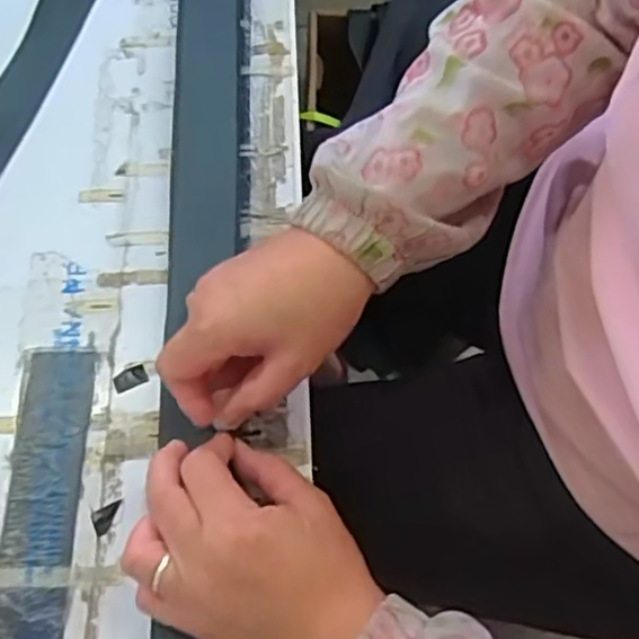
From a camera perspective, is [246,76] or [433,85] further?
[246,76]

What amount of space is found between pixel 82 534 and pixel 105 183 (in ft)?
0.749

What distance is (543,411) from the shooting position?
0.459m

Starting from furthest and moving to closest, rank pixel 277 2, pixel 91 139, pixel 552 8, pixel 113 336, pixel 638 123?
pixel 277 2
pixel 91 139
pixel 113 336
pixel 552 8
pixel 638 123

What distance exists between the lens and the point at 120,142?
19.67 inches

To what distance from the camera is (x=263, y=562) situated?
0.336 metres

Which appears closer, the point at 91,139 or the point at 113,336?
the point at 113,336

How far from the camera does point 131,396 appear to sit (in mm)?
437

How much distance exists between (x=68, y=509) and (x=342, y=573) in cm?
16.4

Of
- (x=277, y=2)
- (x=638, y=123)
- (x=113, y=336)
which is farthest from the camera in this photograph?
(x=277, y=2)

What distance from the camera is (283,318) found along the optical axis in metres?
0.345

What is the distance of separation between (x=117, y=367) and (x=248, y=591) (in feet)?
0.544

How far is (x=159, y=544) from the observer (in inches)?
14.00

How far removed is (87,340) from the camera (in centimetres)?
44.9

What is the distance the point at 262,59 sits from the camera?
20.92 inches

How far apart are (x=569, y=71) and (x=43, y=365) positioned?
339mm

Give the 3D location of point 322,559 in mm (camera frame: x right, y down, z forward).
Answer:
(1, 110, 344)

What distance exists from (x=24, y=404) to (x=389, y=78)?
0.845m

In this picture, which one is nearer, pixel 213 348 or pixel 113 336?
pixel 213 348

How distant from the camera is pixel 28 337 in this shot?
447 millimetres

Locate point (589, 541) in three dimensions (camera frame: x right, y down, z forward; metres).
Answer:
(0.162, 0.132, 0.449)

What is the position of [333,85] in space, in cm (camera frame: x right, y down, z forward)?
(2.2, -38.6, 116.1)

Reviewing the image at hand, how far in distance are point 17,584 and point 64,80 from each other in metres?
0.338
